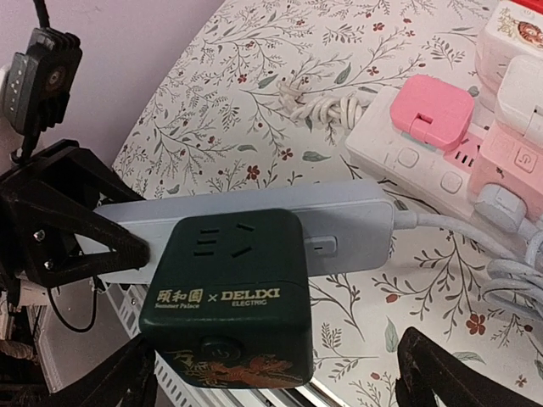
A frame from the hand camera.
If the white power strip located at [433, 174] should be pushed away from the dark green cube plug, do the fingers go on its left or right side in the camera image?
A. left
B. right
A
If the white power strip had to be moved to sit on the centre marker, should it go left or right?
A. left
B. right
A
